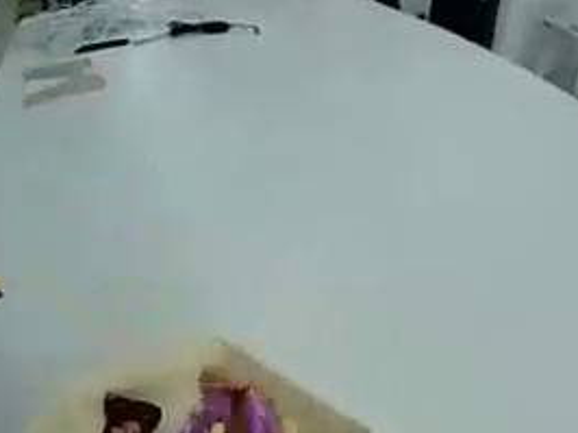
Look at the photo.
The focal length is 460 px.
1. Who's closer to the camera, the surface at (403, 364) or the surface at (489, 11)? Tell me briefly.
The surface at (403, 364), I think.
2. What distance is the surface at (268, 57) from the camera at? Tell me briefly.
It's about 33.3 in away.
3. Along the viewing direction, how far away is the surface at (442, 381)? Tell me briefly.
The depth is 12.0 in.
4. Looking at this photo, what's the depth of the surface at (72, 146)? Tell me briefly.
Roughly 21.3 in.
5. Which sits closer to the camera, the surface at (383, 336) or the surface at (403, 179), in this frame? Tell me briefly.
Should be the surface at (383, 336).
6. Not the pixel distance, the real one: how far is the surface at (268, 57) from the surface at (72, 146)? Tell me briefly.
Close to 17.4 in.
